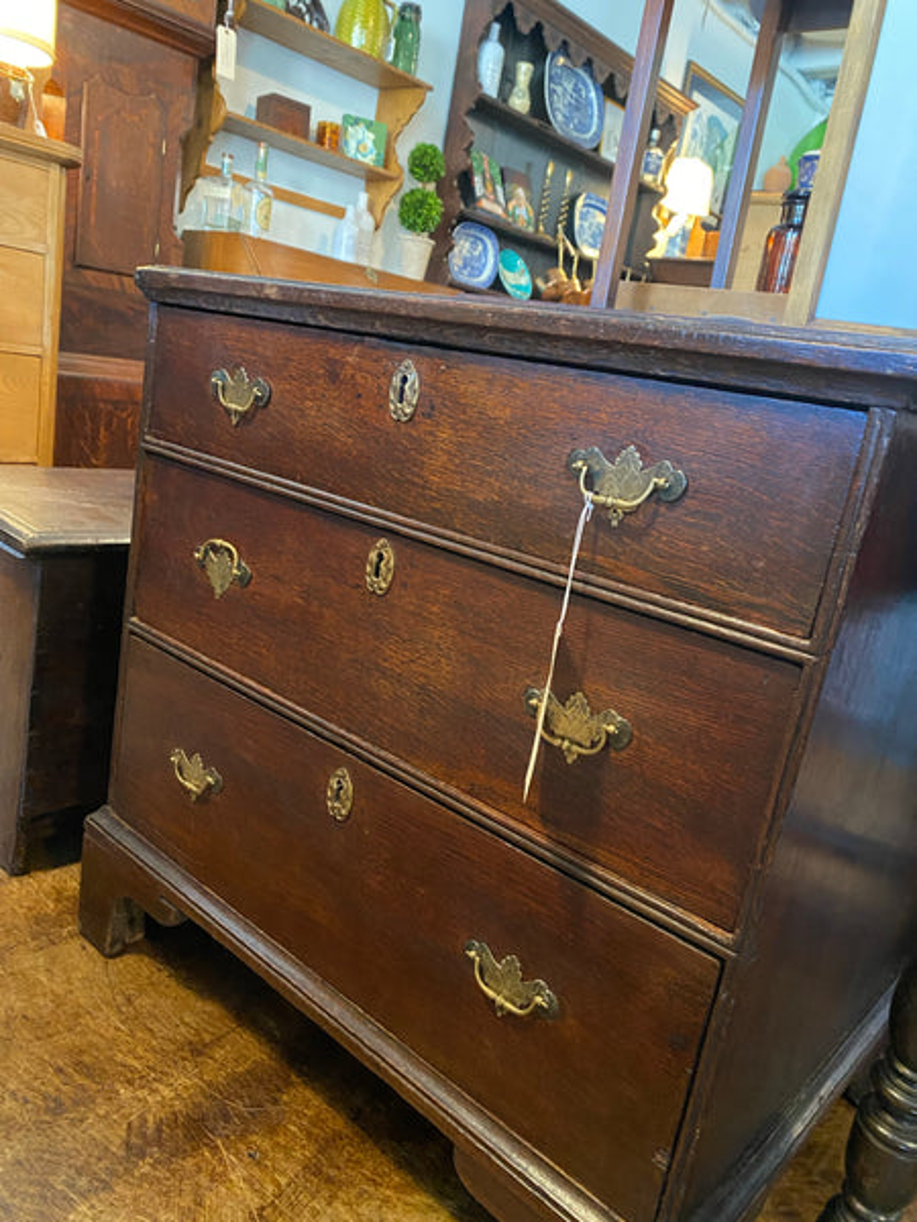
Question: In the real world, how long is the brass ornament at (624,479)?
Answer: 0.10 m

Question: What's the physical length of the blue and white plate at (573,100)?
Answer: 0.28 m

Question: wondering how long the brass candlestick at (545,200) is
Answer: 0.20 m

